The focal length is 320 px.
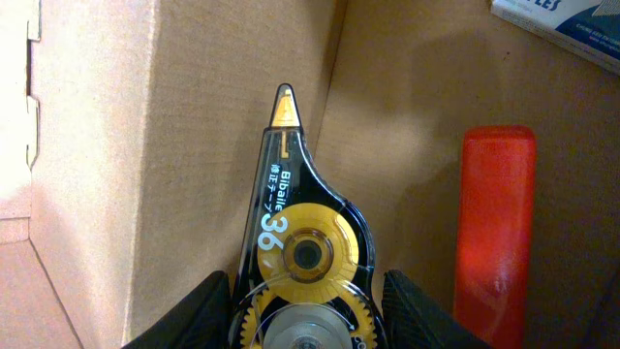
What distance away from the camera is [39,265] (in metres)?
0.158

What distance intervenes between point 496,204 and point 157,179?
100mm

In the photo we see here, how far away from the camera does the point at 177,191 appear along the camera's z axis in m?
0.095

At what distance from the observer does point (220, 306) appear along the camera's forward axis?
71 millimetres

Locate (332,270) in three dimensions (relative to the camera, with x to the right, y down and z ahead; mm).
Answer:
(6, 25, 83)

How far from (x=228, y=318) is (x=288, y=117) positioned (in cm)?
5.5

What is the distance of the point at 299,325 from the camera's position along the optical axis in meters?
0.078

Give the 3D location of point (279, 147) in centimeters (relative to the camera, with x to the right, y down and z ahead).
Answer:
(-0.9, -0.8, 9.1)

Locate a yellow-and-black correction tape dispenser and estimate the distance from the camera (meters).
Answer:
[290, 213], 0.086 meters

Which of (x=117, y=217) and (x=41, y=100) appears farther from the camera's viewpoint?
(x=41, y=100)

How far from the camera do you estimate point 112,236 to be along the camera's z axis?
9.7 centimetres

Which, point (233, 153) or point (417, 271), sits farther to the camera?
point (417, 271)

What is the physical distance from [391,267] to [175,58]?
0.128 m

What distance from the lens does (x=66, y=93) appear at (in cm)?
12.2

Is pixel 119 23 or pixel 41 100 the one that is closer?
pixel 119 23

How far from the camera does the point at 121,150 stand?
0.294ft

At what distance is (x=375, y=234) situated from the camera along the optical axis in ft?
0.512

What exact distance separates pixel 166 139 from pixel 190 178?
0.016 metres
